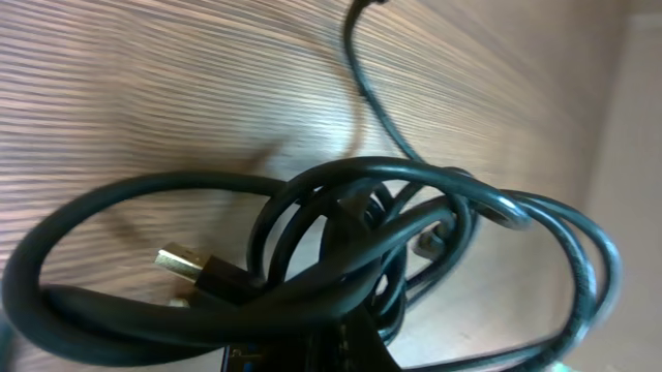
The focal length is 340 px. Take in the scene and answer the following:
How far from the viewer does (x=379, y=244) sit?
9.0 centimetres

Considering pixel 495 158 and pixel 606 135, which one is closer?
pixel 495 158

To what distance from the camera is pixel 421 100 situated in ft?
0.720

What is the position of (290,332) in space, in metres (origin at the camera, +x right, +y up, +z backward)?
(-0.009, -0.030, -0.069)

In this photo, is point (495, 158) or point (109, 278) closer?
point (109, 278)

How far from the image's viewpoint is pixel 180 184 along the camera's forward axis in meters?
0.118

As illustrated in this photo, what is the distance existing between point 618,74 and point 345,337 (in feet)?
2.939

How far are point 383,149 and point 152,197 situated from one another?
0.421 feet

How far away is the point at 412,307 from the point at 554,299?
1.948 ft

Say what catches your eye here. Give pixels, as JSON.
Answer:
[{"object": "gold-tipped plug", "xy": [178, 257]}]

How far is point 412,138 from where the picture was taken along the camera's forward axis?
0.723ft

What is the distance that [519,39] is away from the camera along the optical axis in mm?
311

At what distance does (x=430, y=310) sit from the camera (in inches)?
11.37

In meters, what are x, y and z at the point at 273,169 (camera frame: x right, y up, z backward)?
(-0.026, 0.008, -0.150)

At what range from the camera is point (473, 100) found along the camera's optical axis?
0.269 m

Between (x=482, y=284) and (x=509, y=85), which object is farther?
(x=482, y=284)

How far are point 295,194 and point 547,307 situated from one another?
2.396ft

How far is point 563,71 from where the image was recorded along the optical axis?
42.4cm
